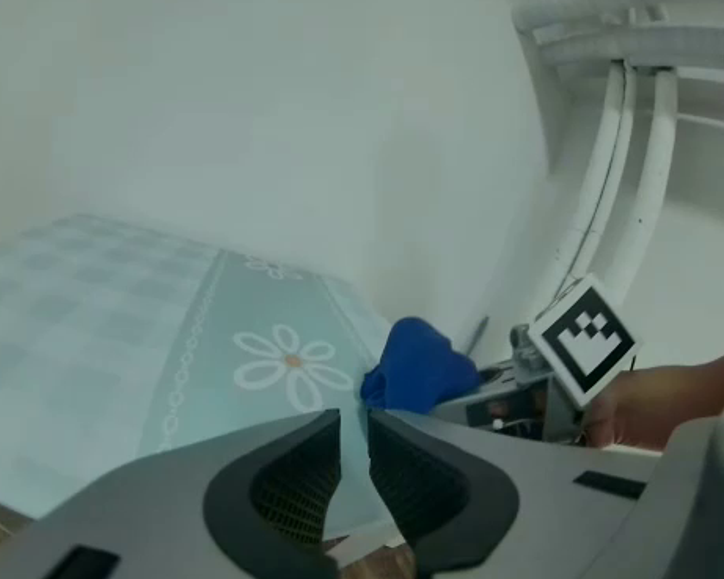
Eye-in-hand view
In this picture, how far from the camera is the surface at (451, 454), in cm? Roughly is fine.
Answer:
Approximately 6cm.
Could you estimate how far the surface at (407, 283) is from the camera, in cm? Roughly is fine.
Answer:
Approximately 84cm.
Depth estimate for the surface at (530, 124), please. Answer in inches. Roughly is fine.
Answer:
Approximately 29in.
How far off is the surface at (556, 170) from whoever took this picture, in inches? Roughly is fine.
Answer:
Approximately 34in.
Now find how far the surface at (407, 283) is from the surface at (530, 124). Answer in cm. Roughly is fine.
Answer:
Approximately 84cm.
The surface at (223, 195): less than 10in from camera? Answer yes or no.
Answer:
No.
